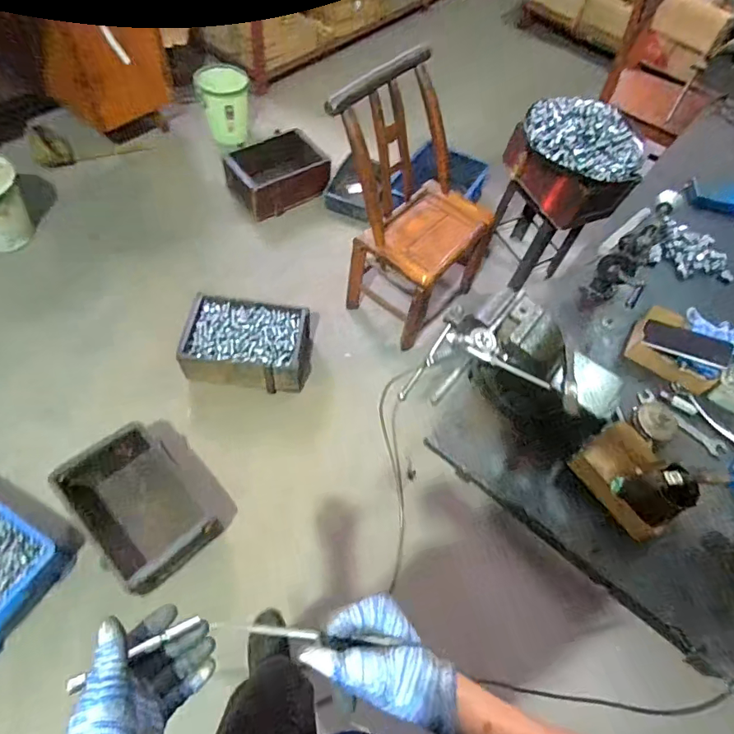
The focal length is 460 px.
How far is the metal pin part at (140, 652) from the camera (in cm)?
40.5
